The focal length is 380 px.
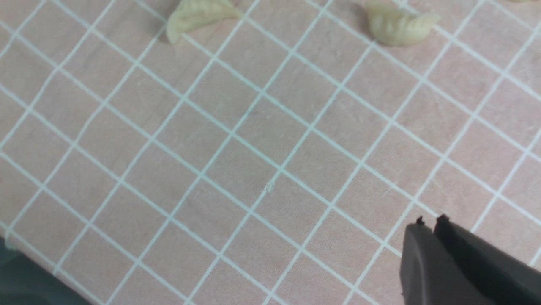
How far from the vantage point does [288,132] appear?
0.977ft

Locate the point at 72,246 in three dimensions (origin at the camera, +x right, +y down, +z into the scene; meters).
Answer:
(-0.157, 0.066, 0.294)

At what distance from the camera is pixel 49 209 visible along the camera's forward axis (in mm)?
298

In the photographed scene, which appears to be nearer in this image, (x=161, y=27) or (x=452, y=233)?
(x=452, y=233)

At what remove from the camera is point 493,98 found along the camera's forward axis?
0.966 feet

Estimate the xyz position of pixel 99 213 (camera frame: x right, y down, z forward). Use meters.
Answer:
(-0.138, 0.041, 0.296)

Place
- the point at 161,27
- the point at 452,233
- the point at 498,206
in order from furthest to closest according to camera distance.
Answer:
the point at 161,27 → the point at 498,206 → the point at 452,233

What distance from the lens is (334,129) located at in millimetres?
297

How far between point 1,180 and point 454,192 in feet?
1.146

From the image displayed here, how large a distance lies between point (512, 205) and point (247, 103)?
213 millimetres

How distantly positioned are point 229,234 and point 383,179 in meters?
0.124

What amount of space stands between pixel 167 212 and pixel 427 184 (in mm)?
199

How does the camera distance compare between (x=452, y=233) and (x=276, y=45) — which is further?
(x=276, y=45)

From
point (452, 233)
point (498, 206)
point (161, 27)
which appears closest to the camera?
point (452, 233)

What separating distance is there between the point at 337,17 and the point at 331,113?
0.077m

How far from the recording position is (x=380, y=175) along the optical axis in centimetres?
29.2

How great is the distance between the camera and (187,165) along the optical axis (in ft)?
0.977

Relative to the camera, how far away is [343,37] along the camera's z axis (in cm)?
30.4

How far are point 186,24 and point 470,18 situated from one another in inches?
8.82

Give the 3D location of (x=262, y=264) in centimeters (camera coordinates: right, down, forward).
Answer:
(-1.2, 7.8, 28.8)

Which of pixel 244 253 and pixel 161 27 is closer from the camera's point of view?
pixel 244 253

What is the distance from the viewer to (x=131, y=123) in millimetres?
303

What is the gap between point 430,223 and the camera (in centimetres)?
28.7
